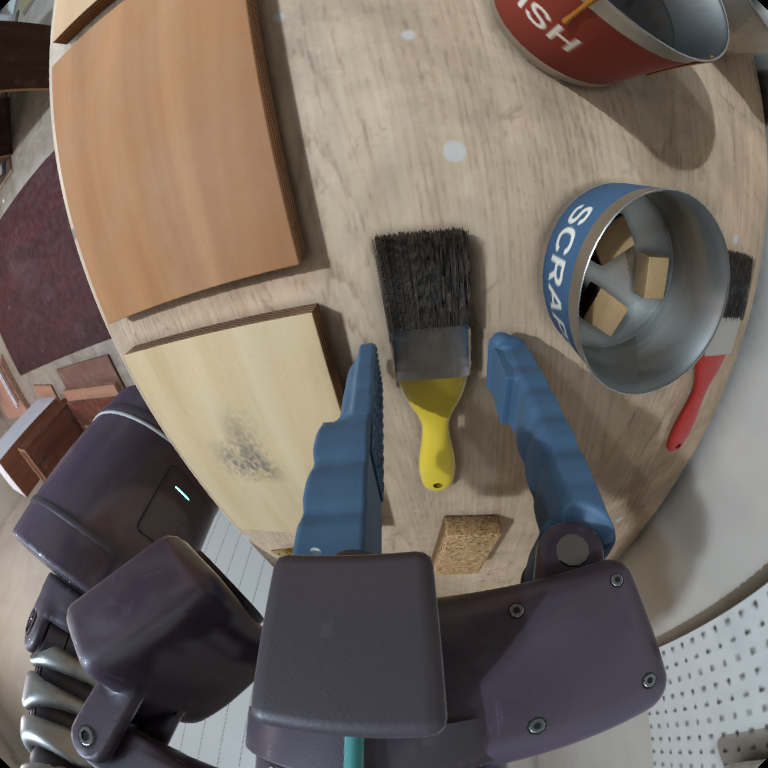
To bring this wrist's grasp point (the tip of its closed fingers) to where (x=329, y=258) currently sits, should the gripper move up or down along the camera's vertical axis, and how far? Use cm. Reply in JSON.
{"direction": "up", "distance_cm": 6.5}

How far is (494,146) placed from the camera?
0.457 feet

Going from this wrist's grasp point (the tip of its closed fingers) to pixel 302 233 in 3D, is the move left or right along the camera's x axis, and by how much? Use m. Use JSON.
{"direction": "left", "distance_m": 0.047}

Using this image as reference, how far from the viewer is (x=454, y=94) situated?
0.123 metres

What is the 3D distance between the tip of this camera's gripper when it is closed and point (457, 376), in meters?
0.051

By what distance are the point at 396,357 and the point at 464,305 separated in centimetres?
5.4

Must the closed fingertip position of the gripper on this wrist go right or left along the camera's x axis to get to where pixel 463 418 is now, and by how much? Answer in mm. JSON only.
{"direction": "right", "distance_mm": 65}

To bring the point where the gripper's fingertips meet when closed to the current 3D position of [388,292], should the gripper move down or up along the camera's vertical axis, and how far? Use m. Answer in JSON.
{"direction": "up", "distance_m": 0.043}

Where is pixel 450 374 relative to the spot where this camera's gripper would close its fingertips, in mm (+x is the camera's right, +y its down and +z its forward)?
(45, 5, 4)

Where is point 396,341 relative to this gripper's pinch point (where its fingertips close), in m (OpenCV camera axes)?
(0.010, -0.015, -0.007)

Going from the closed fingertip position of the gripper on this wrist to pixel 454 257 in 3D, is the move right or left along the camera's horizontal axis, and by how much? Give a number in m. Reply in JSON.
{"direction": "right", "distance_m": 0.041}

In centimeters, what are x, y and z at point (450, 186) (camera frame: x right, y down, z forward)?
(3.7, -11.1, 15.6)

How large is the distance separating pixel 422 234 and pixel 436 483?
212 millimetres

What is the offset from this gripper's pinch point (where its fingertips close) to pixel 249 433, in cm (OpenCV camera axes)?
(-10.8, 5.1, 4.4)

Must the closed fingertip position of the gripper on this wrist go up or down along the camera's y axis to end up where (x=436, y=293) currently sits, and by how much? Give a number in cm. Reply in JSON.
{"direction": "up", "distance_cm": 4.1}

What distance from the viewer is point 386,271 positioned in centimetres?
17.4

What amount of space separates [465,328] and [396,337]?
42 mm

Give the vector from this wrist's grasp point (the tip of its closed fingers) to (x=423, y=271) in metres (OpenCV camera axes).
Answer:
(0.024, -0.051, -0.033)

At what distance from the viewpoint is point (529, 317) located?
0.198 m

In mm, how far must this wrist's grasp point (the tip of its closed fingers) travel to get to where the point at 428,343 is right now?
34
